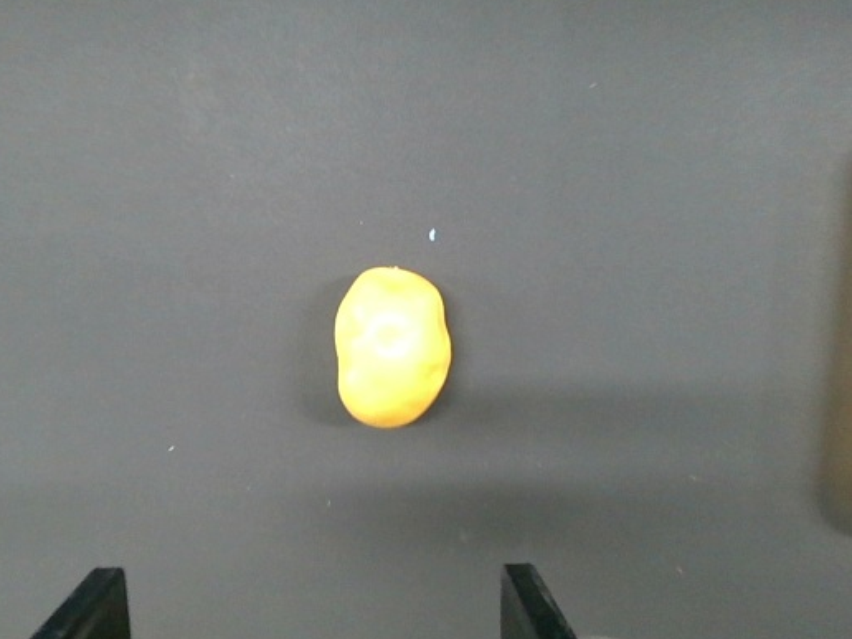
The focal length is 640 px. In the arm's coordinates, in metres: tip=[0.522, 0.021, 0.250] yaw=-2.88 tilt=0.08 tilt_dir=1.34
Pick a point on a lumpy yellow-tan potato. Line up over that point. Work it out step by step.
Lumpy yellow-tan potato: at (390, 329)
Where the gripper would land: (352, 414)
Offset right in the image ≈ 0.023 m
Offset up in the image ≈ 0.051 m
Image right, in the arm's axes = (cos(yaw), sin(yaw)) = (cos(-2.88), sin(-2.88)) = (-0.966, -0.259)
Image up, in the arm's axes = (-sin(yaw), cos(yaw)) = (0.259, -0.966)
Move = offset right · image right + offset up · image up = 0.023 · (-0.966, -0.259) + 0.051 · (0.259, -0.966) = (-0.009, -0.055) m
Target = tip + move = (0.522, 0.021) + (-0.009, -0.055) = (0.513, -0.034) m
Distance to move = √((-0.009)² + (-0.055)²) = 0.056 m
Lined up already (within 0.02 m)? 0.056 ≥ 0.02, so no
